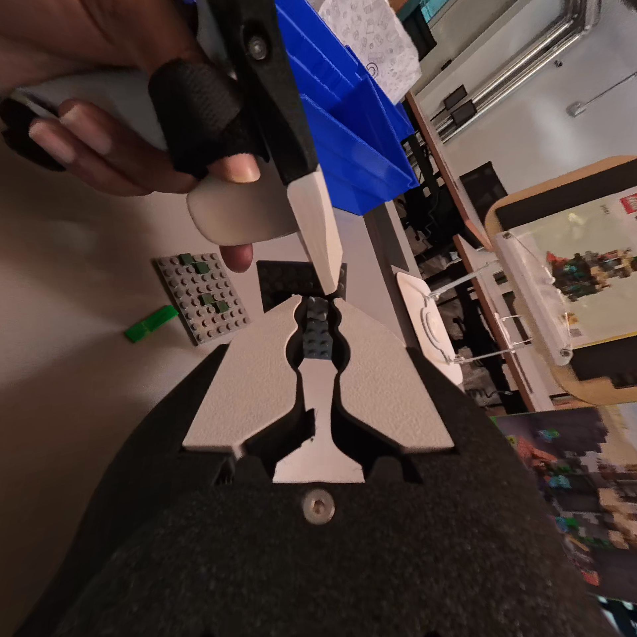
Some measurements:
Question: Compare the depth of the small grey studded lego brick @ (316, 336) and the surface at (589, 64). Which is farther? Reply in plain English.
Answer: That would be the surface at (589, 64).

Question: What's the range from the camera to the surface at (599, 109)? I need it in m. Reply in plain English.
Answer: I'd say 3.32 meters.

Question: Tell me if the surface at (198, 406) is beyond 0.05 meters from the camera.
Answer: yes

Question: I'd like the distance from the camera to the surface at (531, 88). I need it in m. Reply in plain English.
Answer: Roughly 3.74 meters from the viewpoint.

Question: how far away is the surface at (340, 158) from the camera in this shot
I need it in m. Reply in plain English.
Answer: It's 0.30 meters away.

Question: Which has the lower depth value, the surface at (103, 12) or the surface at (557, 144)? Reply in plain English.
Answer: Pretty sure it's the surface at (103, 12).

